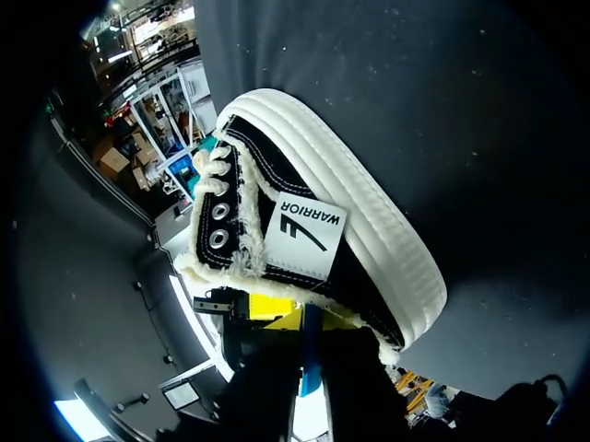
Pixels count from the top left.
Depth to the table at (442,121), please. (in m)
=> 0.046
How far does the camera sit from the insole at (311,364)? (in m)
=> 0.076
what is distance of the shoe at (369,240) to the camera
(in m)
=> 0.082
